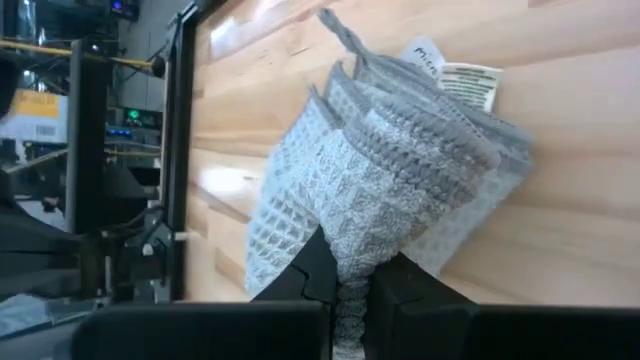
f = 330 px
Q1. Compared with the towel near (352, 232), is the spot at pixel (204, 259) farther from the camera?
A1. Yes.

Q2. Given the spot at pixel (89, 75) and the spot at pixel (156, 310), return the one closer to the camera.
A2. The spot at pixel (156, 310).

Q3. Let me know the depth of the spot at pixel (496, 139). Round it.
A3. About 0.13 metres.

